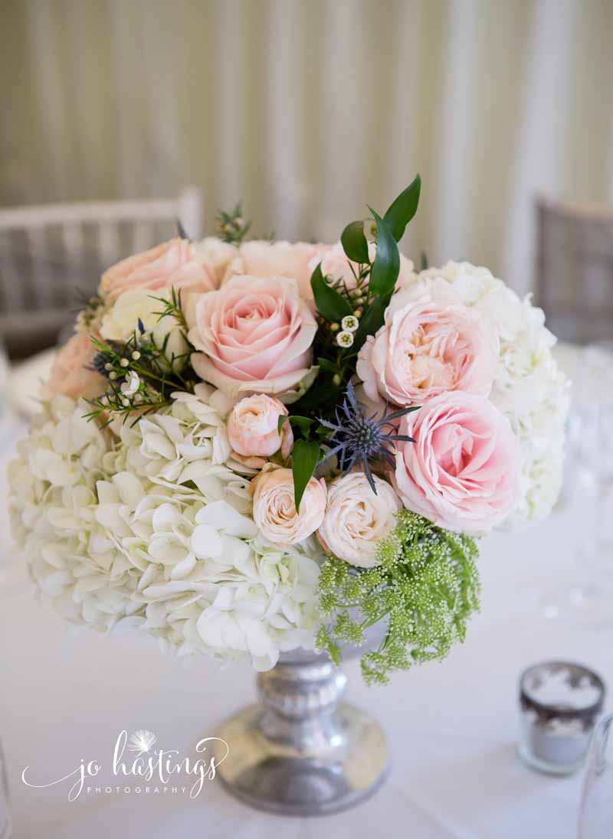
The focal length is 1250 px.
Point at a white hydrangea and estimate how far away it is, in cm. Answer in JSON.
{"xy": [157, 531], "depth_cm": 69.3}
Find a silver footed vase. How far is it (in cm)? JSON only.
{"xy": [303, 742], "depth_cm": 83.2}
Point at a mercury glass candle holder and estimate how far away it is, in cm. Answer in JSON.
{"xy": [558, 715], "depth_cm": 81.5}
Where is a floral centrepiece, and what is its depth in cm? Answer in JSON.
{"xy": [290, 445], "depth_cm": 70.3}
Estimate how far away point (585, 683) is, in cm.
86.5
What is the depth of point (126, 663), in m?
0.933
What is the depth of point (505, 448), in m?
0.694
